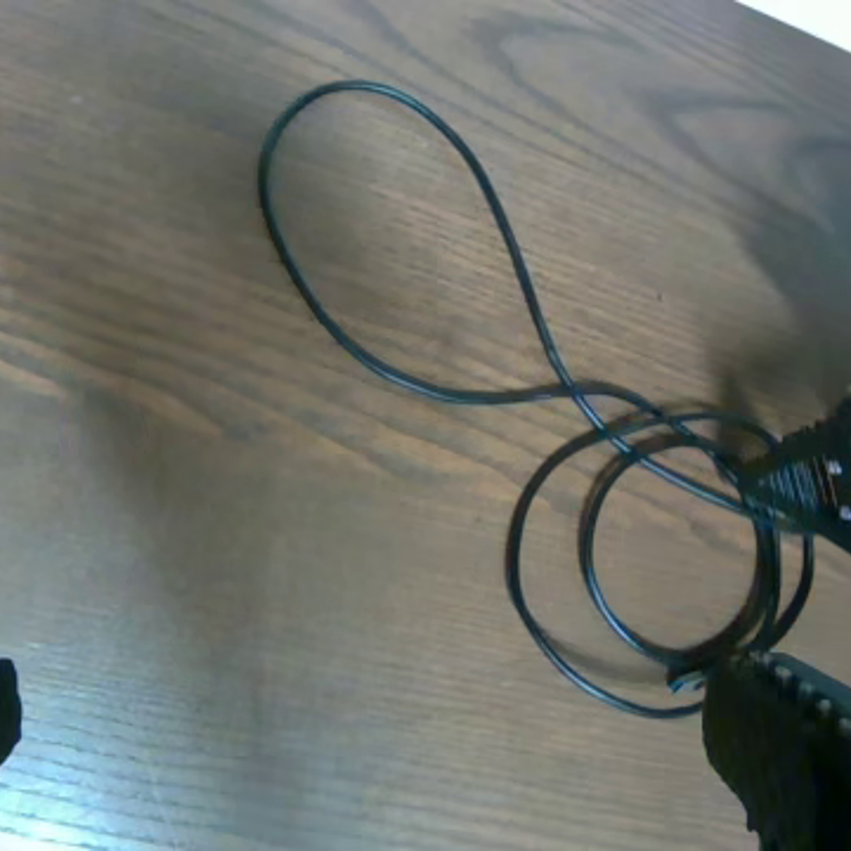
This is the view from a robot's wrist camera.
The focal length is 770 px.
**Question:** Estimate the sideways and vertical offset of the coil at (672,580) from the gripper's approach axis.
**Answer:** Right by 15.3 centimetres, down by 16.6 centimetres

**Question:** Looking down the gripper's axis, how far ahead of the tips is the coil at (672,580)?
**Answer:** Approximately 24.0 centimetres

